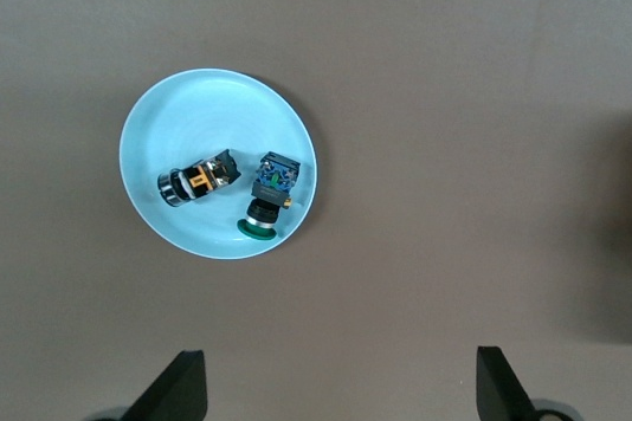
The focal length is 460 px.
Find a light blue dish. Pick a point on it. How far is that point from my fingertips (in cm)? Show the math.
Where the fingertips would meet: at (344, 357), depth: about 16.4 cm
Light blue dish: at (201, 112), depth: about 43.2 cm
Ahead = object depth - fingertip depth = 43.2 - 16.4 = 26.8 cm
Right of the fingertips: about -15.1 cm
Down from the fingertips: about -12.9 cm
Straight-line distance = sqrt(ahead^2 + right^2 + down^2) = sqrt(26.8^2 + (-15.1)^2 + (-12.9)^2) = 33.4 cm
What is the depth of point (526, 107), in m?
0.428
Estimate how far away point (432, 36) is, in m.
0.411
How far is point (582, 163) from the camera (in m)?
0.443
